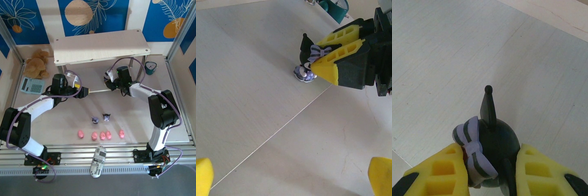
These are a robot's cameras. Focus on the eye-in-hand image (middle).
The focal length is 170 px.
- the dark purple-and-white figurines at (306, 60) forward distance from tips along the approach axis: 0.152 metres
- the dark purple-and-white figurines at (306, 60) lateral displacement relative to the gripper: right 0.021 metres
